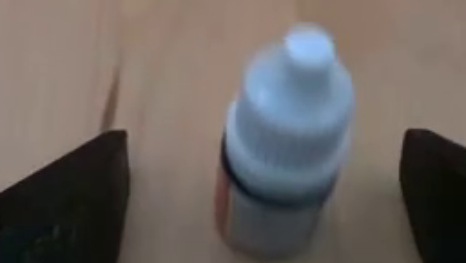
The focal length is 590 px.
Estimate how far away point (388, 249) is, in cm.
10.5
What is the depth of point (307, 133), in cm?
7.3
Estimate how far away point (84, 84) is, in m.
0.122
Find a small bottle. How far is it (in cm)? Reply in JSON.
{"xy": [289, 113], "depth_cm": 7.3}
